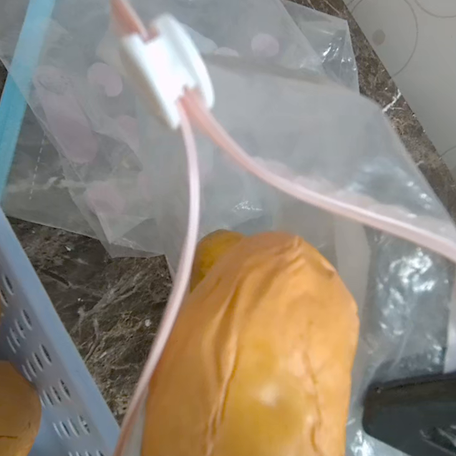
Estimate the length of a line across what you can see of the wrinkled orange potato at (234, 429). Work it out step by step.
Real size ≈ 4.0 cm
Edge pixels: (144, 419), (346, 442)
Size in the image = √((346 - 144)² + (442 - 419)²) = 203 px
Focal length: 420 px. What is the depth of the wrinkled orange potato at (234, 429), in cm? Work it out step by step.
Depth = focal length × real size / size in the image = 420 × 4.0 / 203 = 8.3 cm
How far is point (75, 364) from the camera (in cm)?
15.3
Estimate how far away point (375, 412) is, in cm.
11.9
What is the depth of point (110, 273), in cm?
25.6
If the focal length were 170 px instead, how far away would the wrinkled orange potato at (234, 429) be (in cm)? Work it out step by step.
Depth = focal length × real size / size in the image = 170 × 4.0 / 203 = 3.3 cm
